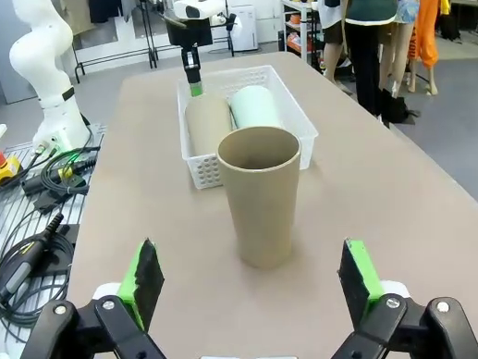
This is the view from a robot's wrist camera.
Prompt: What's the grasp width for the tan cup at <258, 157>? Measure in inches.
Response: 2.8 in

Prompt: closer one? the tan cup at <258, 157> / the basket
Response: the tan cup

